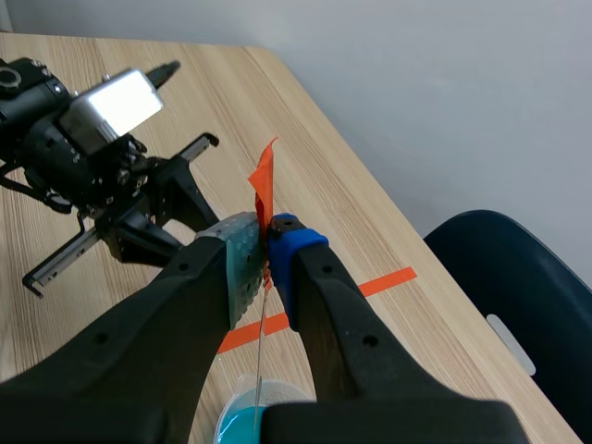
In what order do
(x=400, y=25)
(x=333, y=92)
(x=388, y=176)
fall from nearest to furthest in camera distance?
1. (x=400, y=25)
2. (x=333, y=92)
3. (x=388, y=176)

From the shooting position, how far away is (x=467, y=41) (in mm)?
807

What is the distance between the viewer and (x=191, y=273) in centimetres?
8.5

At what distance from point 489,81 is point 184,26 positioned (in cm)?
74.9

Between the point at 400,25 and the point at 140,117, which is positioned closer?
the point at 140,117

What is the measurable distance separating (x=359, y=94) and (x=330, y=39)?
15.8 centimetres

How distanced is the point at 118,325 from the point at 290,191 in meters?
0.54

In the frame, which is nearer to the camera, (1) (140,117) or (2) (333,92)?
(1) (140,117)

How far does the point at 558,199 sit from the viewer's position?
3.521 feet

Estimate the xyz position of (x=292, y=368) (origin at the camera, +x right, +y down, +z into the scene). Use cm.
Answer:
(-1.0, 17.0, 41.1)

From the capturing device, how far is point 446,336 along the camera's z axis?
0.51m

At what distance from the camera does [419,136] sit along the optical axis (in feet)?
3.29

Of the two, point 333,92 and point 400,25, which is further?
point 333,92

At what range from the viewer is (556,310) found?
0.54 meters

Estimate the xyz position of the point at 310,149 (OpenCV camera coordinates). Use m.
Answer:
(0.016, -0.133, 0.683)

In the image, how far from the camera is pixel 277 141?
0.67m

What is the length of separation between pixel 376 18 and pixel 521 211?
751mm

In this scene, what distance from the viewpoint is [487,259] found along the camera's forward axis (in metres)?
0.60

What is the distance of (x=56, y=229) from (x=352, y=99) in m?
0.75

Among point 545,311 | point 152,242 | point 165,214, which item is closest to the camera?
point 152,242

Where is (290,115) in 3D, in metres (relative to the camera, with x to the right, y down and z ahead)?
(-0.022, -0.213, 0.736)

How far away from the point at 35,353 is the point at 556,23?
3.403 ft

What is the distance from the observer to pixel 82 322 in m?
0.38
